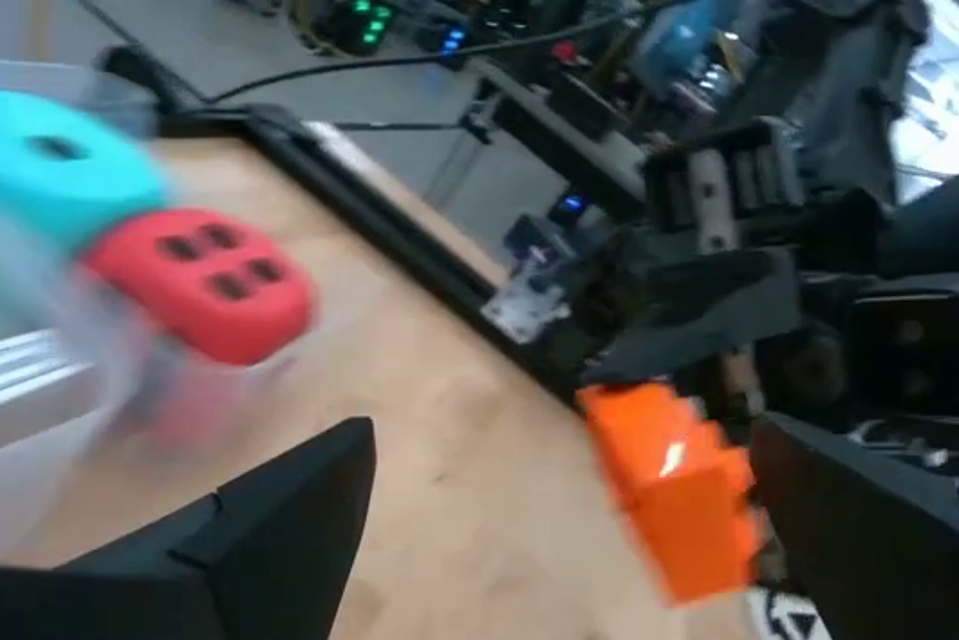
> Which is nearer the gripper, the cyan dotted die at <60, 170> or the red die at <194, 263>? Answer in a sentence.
Looking at the red die at <194, 263> and the cyan dotted die at <60, 170>, the one closer to the robot's fingers is the red die.
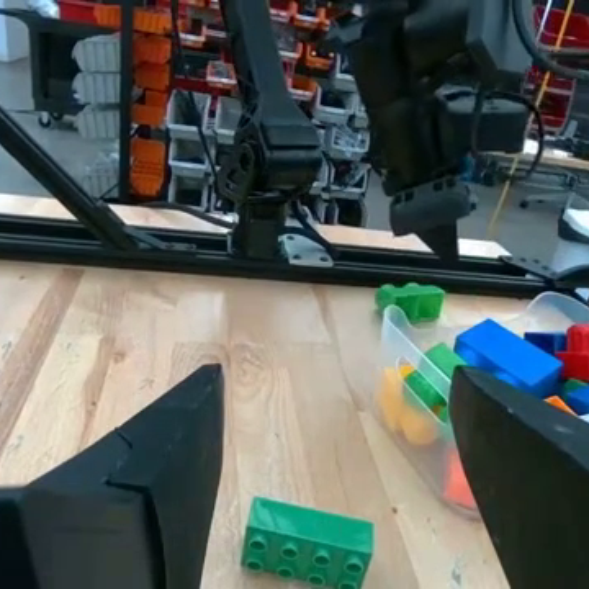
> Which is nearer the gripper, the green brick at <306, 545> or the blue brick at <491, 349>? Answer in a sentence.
Looking at the blue brick at <491, 349> and the green brick at <306, 545>, the one closer to the robot's fingers is the green brick.
